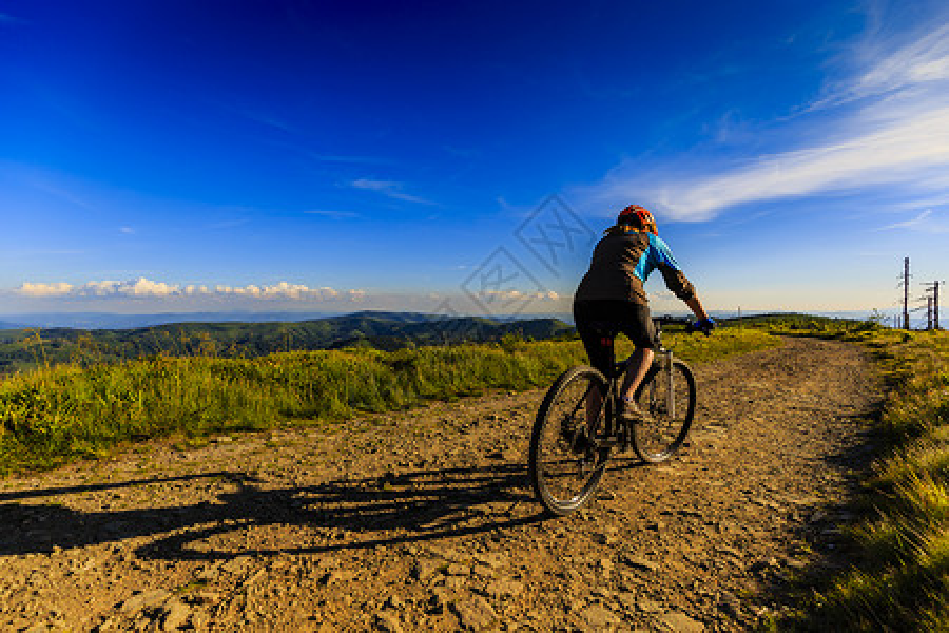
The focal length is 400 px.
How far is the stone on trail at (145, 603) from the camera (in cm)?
251.4
